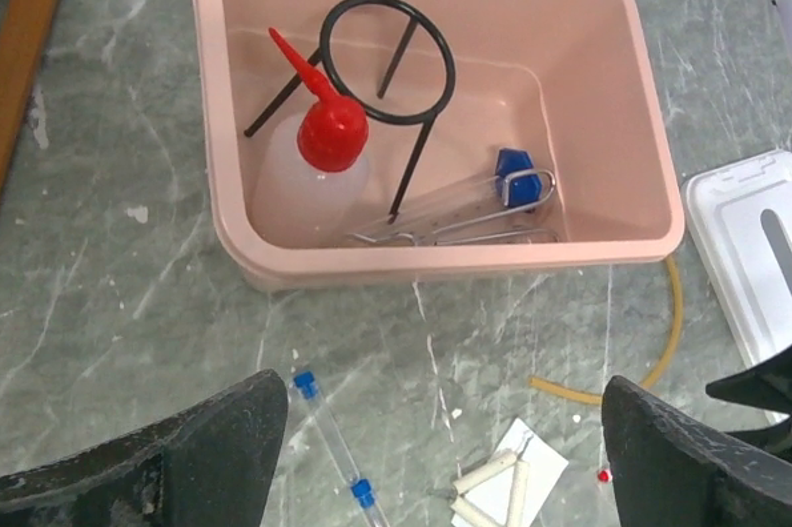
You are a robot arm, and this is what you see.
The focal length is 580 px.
> left or right of the jaws: the pink bin seen at <555, 88>
right
> How far ahead of the fingertips is the pink bin seen at <555, 88>, measured along the gripper's pointing direction? No need to be exact. Write numbers in words.
thirty-six centimetres
